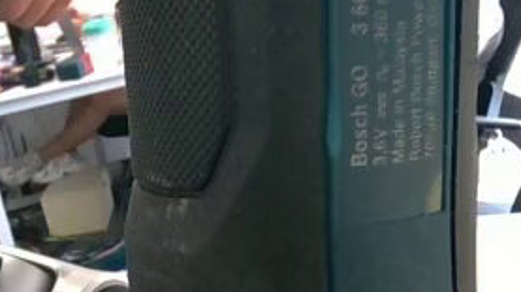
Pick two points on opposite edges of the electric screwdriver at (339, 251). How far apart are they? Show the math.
True size ~ 3.5 cm
Edges: (128, 251), (473, 251)
Size in pixels = 473 - 128 = 345 px
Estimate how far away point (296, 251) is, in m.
0.067
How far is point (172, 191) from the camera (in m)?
0.070
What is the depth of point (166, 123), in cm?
6.9
